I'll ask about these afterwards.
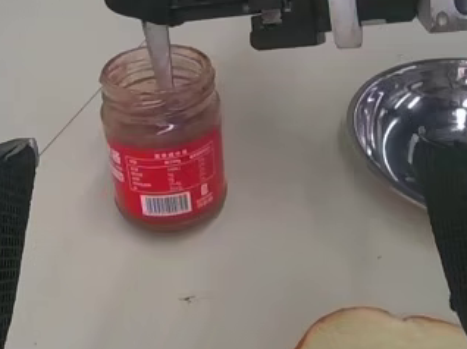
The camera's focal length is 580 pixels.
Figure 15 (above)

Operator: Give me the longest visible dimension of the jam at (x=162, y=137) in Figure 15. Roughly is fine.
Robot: 8 cm
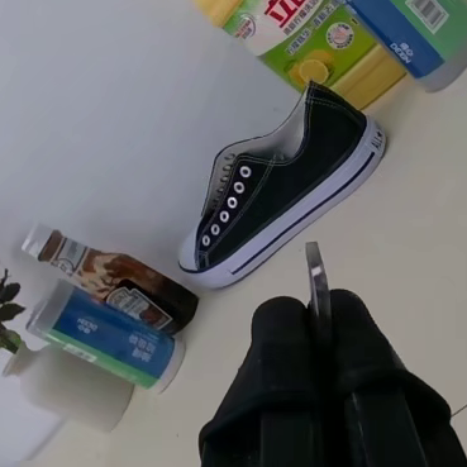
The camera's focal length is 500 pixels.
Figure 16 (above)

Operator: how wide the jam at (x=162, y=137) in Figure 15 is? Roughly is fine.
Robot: 5 cm
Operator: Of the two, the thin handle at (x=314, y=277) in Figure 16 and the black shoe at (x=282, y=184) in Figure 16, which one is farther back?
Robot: the black shoe
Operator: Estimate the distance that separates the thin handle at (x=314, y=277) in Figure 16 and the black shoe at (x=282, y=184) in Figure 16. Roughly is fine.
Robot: 36 cm
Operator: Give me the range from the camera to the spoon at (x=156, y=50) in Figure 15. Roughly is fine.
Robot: 26 cm
